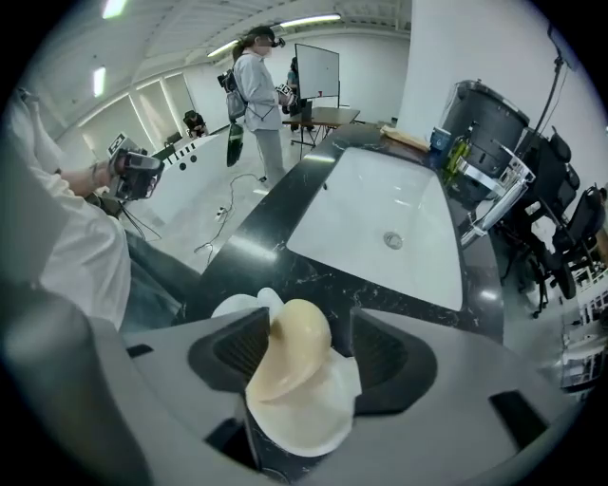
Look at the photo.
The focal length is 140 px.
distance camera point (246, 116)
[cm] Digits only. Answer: 90
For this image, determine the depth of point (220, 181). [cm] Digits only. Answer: 192
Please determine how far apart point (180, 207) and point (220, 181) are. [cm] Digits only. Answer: 71
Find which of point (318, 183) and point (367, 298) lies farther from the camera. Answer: point (318, 183)
